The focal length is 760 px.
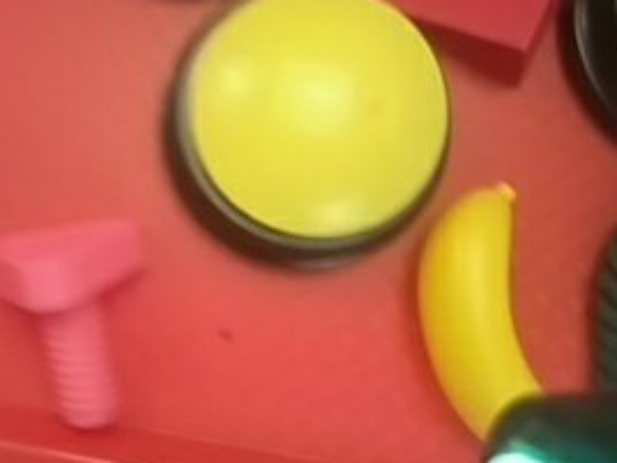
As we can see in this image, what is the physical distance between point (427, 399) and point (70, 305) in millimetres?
115

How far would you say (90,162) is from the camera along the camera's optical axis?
0.768 feet

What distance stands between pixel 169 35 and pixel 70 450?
13.3 centimetres

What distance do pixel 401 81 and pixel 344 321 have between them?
77mm

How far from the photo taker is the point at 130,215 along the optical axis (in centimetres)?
23.5

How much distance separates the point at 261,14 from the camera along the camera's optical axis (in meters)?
0.212

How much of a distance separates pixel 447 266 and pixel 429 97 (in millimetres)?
52

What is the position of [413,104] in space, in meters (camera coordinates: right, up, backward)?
(0.029, 0.035, -0.213)

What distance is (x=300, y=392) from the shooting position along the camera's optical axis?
24.0 cm

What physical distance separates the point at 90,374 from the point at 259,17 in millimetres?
113

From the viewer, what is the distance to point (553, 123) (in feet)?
0.841

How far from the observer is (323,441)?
24.0 centimetres

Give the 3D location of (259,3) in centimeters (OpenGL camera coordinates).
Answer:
(-1.3, 6.4, -21.3)

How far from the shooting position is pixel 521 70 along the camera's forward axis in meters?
0.241

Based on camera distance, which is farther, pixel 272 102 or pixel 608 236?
pixel 608 236

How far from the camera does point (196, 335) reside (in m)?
0.236

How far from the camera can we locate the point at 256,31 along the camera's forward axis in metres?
0.211

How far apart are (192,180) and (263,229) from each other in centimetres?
2.6

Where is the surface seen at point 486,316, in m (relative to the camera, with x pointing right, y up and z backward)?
(0.053, -0.025, -0.233)
